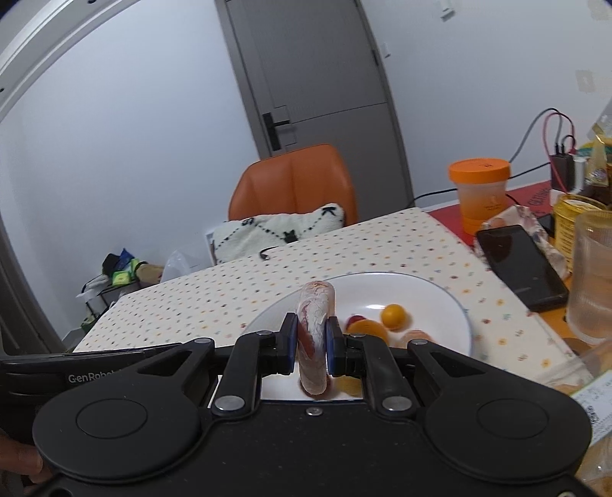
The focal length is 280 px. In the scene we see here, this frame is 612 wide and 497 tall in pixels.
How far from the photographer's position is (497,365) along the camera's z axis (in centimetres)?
18.6

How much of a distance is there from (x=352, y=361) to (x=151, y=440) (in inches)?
2.73

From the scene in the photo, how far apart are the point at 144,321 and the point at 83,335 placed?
2.449 m

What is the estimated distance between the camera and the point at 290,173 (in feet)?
3.238

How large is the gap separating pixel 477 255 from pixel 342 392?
0.821 feet

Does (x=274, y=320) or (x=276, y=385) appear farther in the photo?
(x=274, y=320)

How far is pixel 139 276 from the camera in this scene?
62.96 inches

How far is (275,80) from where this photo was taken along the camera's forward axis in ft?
4.778

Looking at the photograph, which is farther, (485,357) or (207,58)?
(207,58)

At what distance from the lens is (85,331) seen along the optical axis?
166.6 cm

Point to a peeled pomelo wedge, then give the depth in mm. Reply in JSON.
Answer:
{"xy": [316, 329], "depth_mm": 126}

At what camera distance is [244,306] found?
1.291 ft

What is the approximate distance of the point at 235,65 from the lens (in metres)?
1.390

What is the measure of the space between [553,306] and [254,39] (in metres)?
1.848

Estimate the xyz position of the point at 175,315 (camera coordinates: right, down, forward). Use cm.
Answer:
(-22.8, 10.4, 42.0)

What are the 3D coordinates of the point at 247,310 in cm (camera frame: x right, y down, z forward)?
(-9.2, 7.9, 37.9)

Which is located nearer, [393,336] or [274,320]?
[393,336]

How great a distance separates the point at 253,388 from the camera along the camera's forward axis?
0.063 metres
